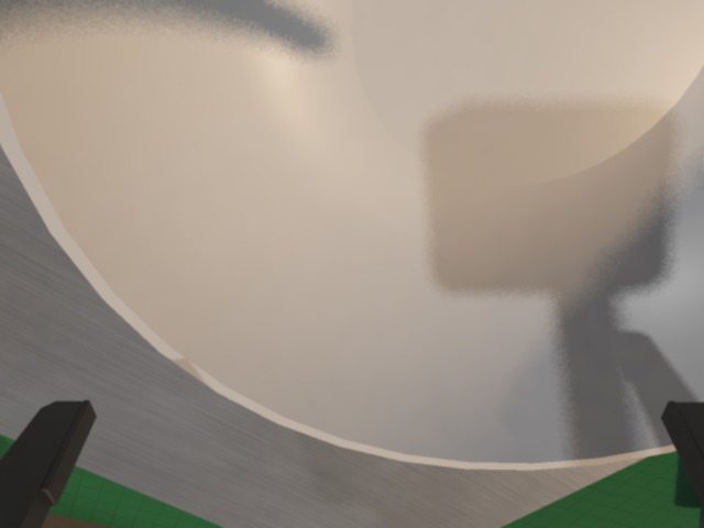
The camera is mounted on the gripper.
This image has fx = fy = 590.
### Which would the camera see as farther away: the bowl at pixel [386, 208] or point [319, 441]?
Point [319, 441]

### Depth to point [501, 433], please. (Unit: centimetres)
About 15.4 cm

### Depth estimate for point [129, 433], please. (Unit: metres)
About 0.227 m

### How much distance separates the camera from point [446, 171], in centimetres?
About 15.1 cm

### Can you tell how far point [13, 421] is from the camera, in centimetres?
About 22.2 cm

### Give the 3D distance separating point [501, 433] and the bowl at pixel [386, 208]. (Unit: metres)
About 0.066 m

